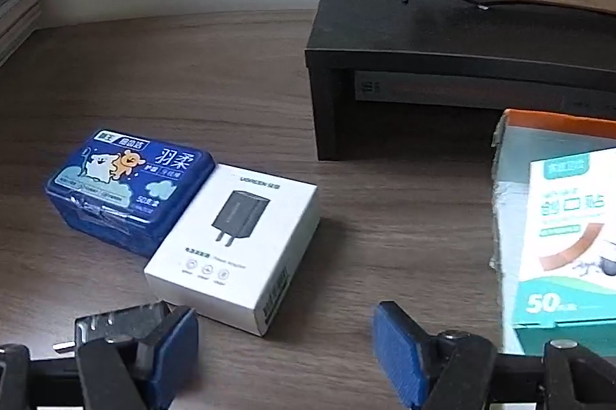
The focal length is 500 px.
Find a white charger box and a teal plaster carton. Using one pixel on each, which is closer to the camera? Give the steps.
White charger box: at (230, 256), depth ≈ 22.0 cm
Teal plaster carton: at (597, 277), depth ≈ 16.5 cm
Compare the depths: 16.5 < 22.0
Answer: teal plaster carton
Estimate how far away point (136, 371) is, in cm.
9.3
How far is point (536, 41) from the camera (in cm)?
23.0
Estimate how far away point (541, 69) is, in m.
0.219
